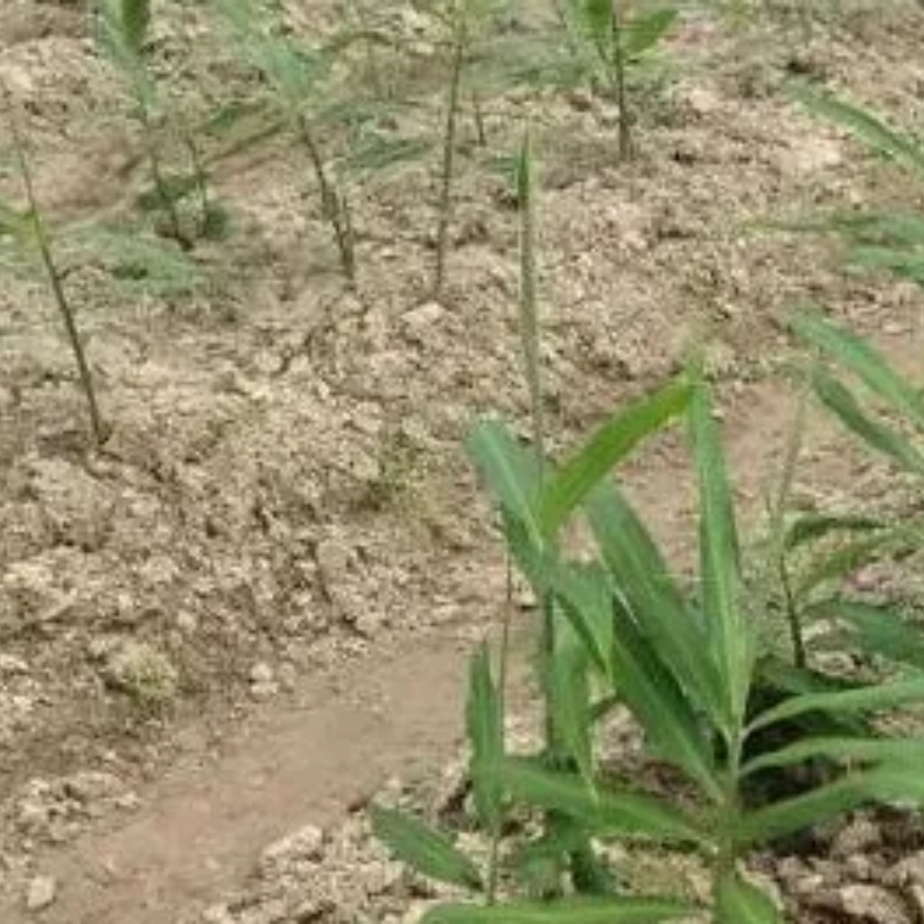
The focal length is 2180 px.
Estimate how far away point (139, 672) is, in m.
3.219
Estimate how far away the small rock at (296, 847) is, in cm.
284.6
